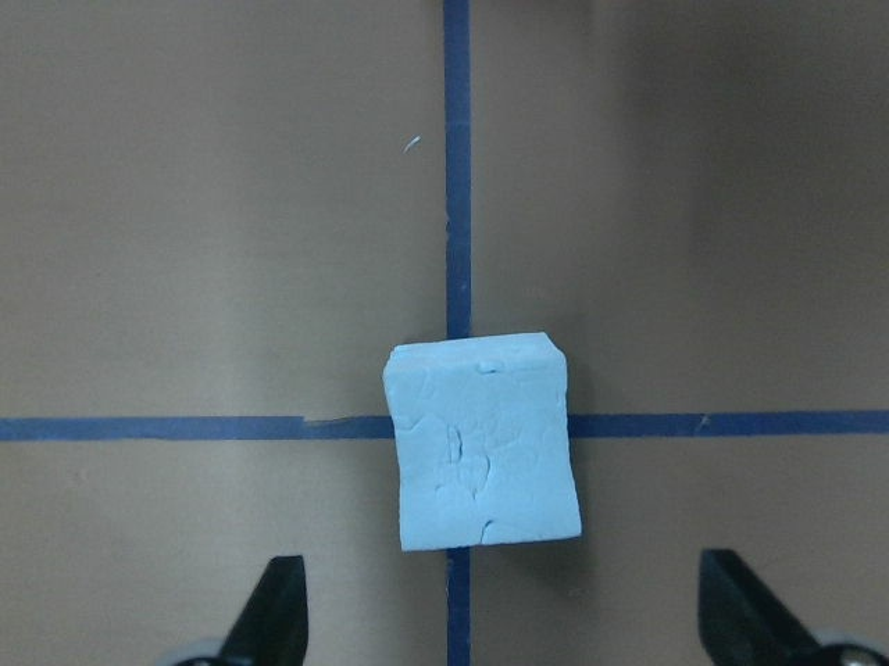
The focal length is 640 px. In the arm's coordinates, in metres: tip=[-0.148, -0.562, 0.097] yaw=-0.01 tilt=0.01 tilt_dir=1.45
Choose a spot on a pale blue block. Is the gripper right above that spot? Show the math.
Pale blue block: pixel (477, 403)
Going straight down, the gripper lands at: (487, 497)
Offset right in the image: about -0.002 m
Offset up in the image: about 0.032 m
Image right, in the arm's axes = (cos(yaw), sin(yaw)) = (cos(-0.01), sin(-0.01)) = (1.000, -0.010)
Image up, in the arm's axes = (-sin(yaw), cos(yaw)) = (0.010, 1.000)
Move = offset right * image right + offset up * image up = -0.002 * (1.000, -0.010) + 0.032 * (0.010, 1.000) = (-0.002, 0.032) m
Goal = tip + move = (-0.148, -0.562) + (-0.002, 0.032) = (-0.150, -0.530) m
Distance to move = sqrt((-0.002)^2 + 0.032^2) = 0.032 m
Lined up (within 0.02 m)? 0.032 >= 0.02, so no
